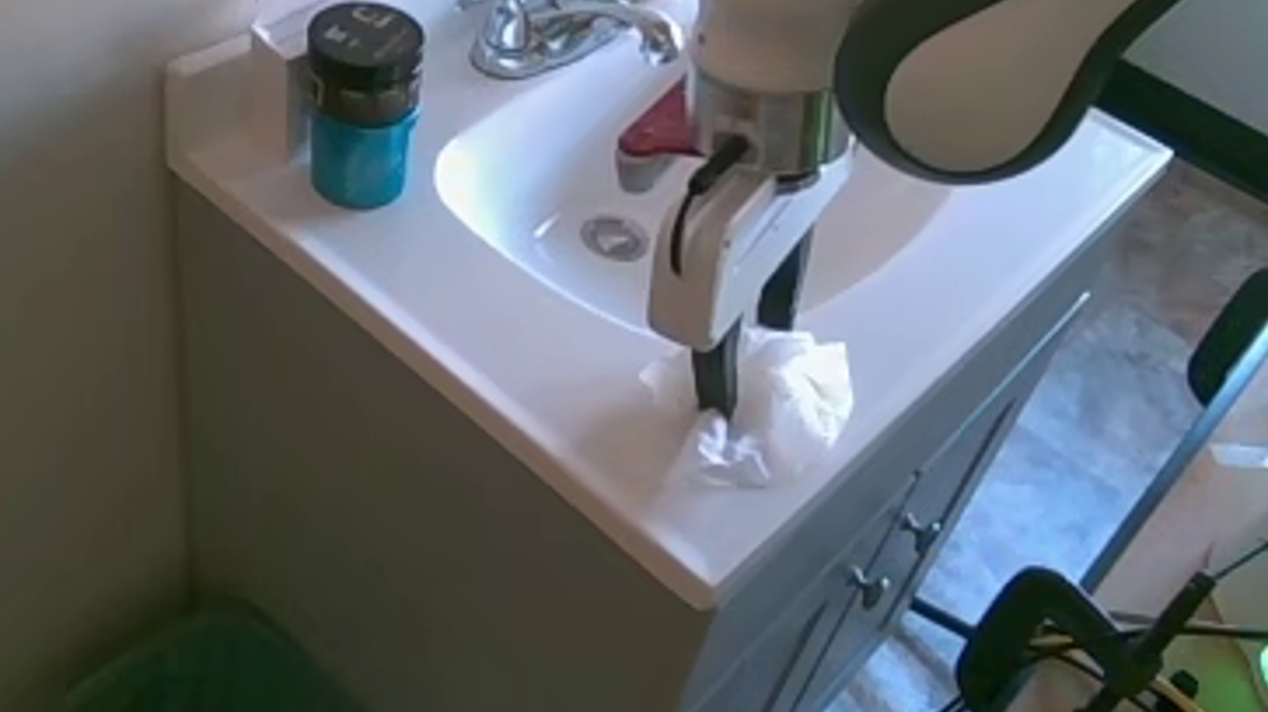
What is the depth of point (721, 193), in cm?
67.5
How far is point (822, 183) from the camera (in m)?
0.767
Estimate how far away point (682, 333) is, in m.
0.689
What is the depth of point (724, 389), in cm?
76.6
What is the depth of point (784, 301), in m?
0.824
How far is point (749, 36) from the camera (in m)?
0.646
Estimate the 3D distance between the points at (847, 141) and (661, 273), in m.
0.116
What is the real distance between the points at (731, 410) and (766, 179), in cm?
15.6
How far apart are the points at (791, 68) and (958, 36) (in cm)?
12.6
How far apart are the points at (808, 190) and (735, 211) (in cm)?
10.0
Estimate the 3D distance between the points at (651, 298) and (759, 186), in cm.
7.7
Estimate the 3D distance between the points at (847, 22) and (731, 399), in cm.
23.3
